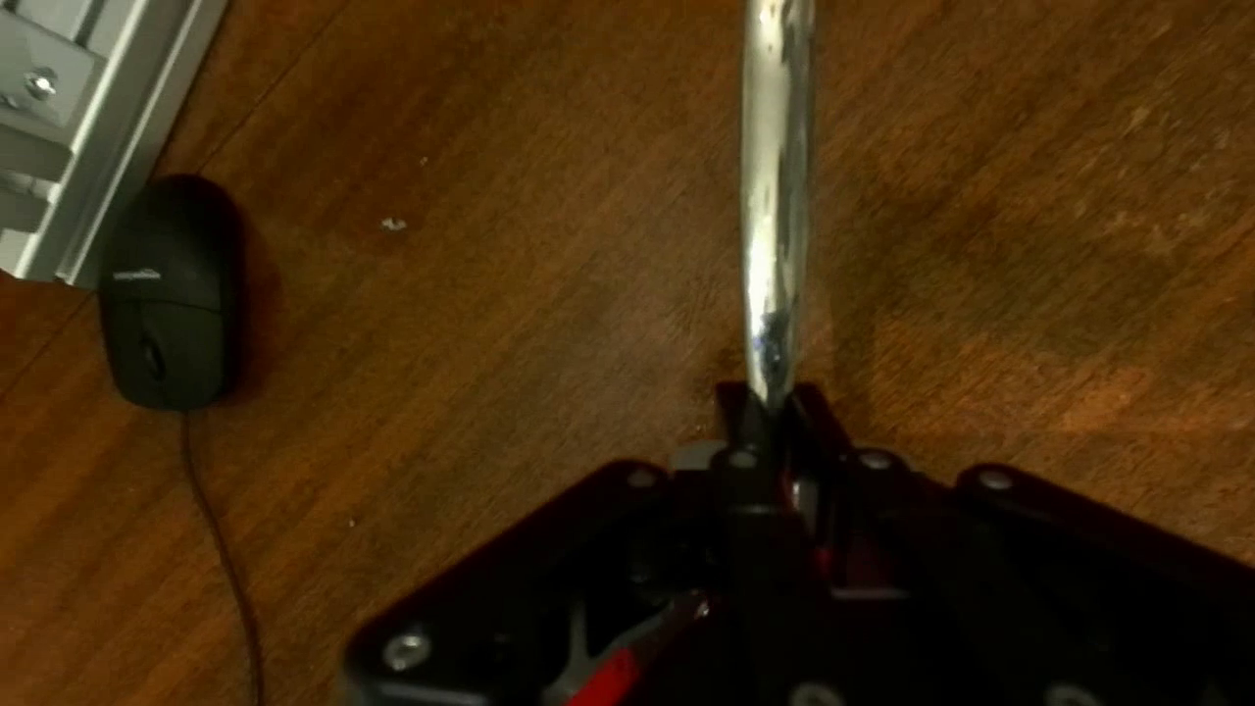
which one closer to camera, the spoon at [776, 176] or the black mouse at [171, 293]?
Between the spoon at [776, 176] and the black mouse at [171, 293], the one that comes first in depth is the spoon.
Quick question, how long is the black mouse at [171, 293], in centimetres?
Along its longest axis, the black mouse at [171, 293] measures 10.4 cm.
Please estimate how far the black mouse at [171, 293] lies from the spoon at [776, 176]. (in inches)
In the real scene, the black mouse at [171, 293] and the spoon at [776, 176] are separated by 10.9 in, point to point.
